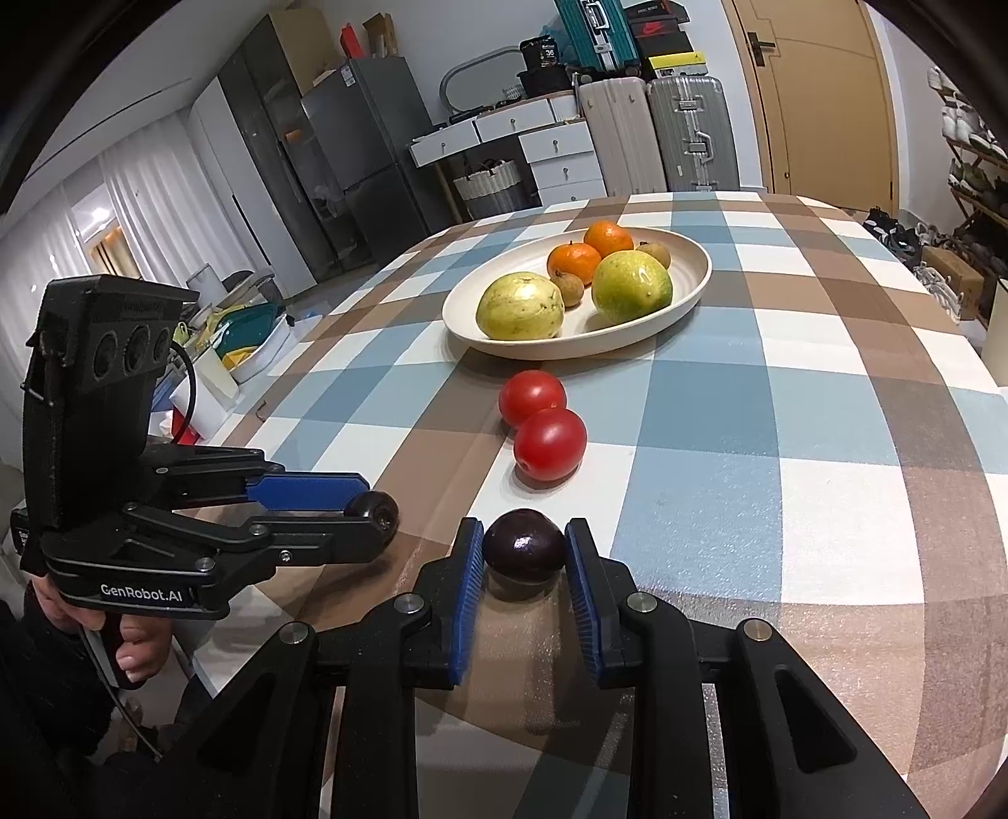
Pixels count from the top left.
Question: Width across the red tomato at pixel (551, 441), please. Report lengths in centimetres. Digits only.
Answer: 2.9

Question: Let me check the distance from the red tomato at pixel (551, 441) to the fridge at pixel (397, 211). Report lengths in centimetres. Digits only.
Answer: 238.3

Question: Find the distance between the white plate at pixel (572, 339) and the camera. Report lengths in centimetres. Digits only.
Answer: 19.3

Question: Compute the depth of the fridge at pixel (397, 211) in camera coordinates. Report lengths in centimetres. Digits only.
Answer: 195.9

